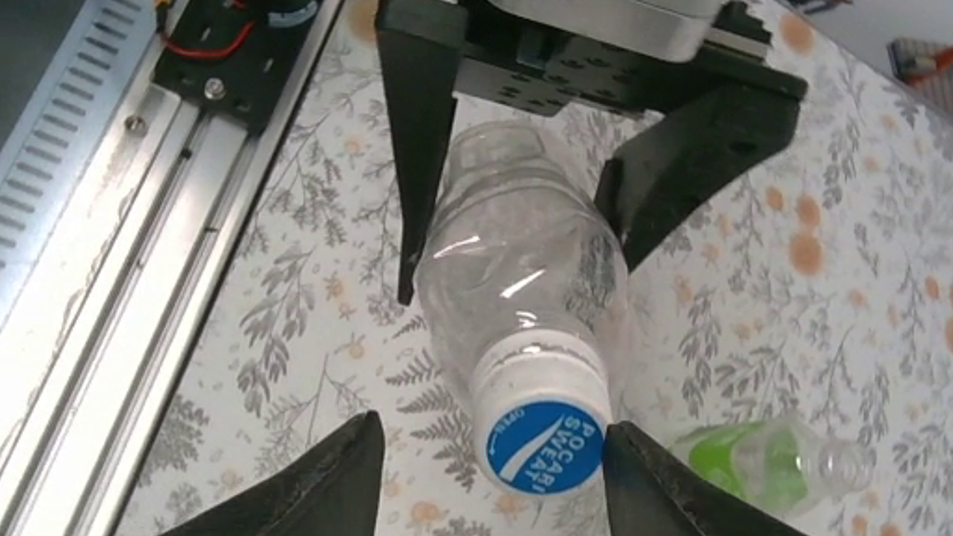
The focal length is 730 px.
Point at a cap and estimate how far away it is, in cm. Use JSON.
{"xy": [538, 384], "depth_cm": 16.5}
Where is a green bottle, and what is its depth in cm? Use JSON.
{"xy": [775, 462], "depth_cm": 43.4}
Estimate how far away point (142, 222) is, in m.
0.427
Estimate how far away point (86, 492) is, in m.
0.392
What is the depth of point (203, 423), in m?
0.421
